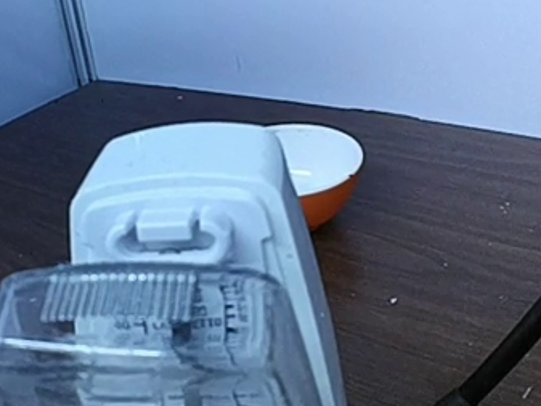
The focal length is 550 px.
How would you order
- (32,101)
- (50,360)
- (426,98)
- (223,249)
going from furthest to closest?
(32,101), (426,98), (223,249), (50,360)

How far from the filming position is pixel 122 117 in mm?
667

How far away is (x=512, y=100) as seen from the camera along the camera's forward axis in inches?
20.85

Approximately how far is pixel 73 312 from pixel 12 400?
0.63 inches

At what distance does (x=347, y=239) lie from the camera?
1.341ft

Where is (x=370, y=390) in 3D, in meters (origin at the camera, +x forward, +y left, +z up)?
(0.286, -0.056, -0.103)

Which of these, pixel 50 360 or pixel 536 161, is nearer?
pixel 50 360

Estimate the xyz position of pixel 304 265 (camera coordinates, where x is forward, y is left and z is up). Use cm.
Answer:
(9.3, -0.6, -1.1)

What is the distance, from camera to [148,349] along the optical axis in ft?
0.208

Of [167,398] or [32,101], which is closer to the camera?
[167,398]

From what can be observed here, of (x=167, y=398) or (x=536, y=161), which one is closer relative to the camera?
(x=167, y=398)

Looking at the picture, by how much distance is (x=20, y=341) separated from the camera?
0.203ft

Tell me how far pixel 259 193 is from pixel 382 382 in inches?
9.08

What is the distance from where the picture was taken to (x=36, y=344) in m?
0.062

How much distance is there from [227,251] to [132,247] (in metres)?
0.016

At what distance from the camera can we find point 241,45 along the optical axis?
67.7cm

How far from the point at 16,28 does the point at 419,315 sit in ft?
2.320

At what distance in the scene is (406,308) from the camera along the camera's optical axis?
340 mm

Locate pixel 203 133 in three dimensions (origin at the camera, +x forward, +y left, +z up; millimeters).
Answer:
(104, 13, 13)

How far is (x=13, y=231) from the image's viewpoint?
0.450m

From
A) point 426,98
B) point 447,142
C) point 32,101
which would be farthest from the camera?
point 32,101

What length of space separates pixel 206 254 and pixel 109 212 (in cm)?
1.8

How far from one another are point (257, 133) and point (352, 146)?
1.044ft
